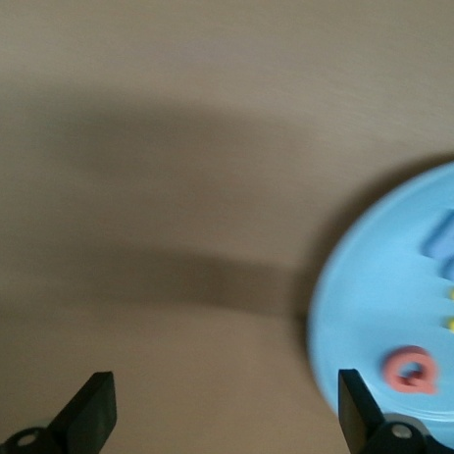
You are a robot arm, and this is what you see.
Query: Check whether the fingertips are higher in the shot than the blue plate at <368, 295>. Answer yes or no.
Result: no
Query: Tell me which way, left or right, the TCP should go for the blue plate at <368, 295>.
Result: right
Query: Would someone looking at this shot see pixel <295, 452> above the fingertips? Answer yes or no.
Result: no
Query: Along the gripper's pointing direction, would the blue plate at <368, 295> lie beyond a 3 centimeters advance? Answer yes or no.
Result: yes
